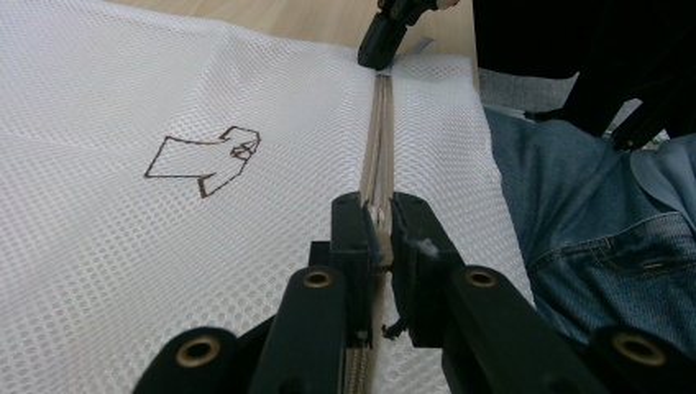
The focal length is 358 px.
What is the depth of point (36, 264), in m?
0.167
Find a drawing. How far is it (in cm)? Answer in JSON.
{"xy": [205, 161], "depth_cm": 21.8}
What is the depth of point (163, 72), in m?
0.261
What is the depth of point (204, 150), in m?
0.223
